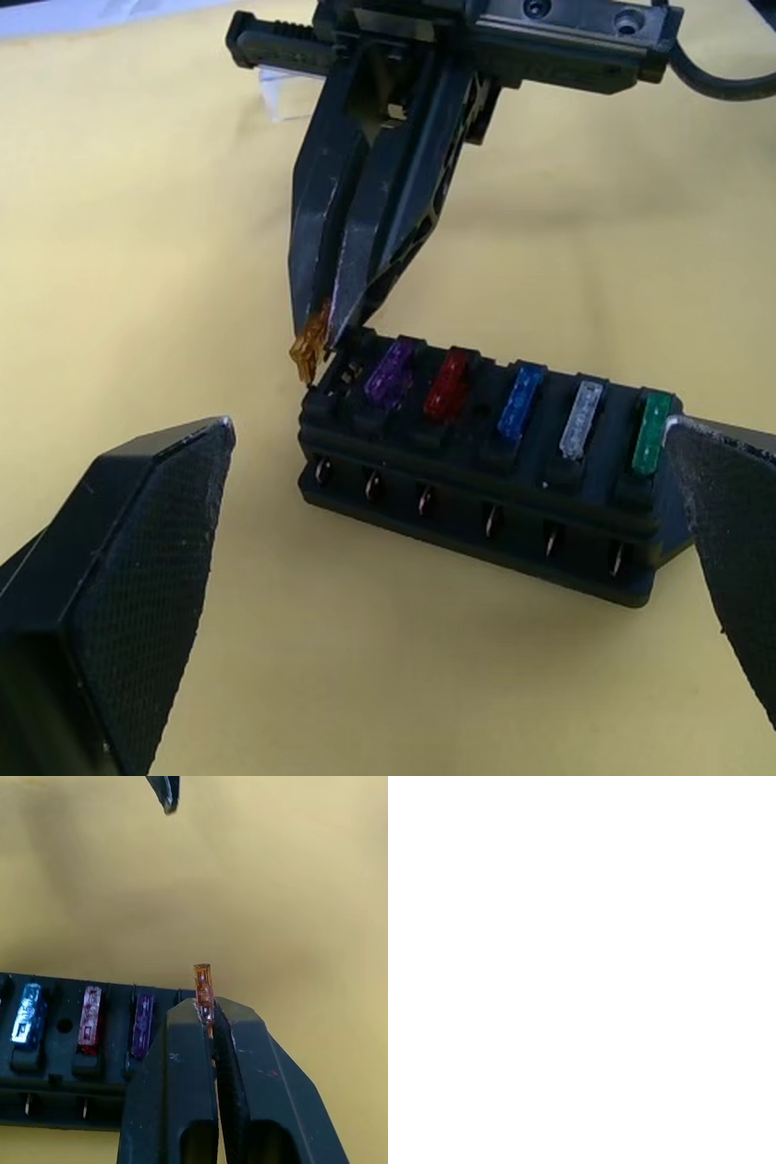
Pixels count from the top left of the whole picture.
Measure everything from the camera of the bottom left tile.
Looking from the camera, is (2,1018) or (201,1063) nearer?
(201,1063)

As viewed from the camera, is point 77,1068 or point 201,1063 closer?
point 201,1063

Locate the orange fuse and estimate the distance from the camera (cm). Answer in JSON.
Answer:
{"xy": [202, 985], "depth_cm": 10.2}

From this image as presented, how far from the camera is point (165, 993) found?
0.402 feet

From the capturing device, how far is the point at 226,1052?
7.2 centimetres

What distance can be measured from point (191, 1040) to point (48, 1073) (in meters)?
0.051

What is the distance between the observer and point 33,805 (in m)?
0.191

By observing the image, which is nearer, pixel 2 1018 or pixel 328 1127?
pixel 328 1127

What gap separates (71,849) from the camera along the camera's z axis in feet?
0.585

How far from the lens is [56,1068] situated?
0.099 meters

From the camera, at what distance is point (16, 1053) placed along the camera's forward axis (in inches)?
3.80

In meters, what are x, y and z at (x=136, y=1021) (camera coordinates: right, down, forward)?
(-0.017, 0.016, 0.109)

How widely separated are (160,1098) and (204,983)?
4.6 centimetres

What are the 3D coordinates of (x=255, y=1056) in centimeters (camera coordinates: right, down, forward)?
(1.2, 1.7, 7.0)

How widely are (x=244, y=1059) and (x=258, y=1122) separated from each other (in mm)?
13

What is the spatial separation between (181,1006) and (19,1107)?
0.062 m

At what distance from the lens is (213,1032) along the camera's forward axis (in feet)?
0.287

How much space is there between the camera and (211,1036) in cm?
8.6
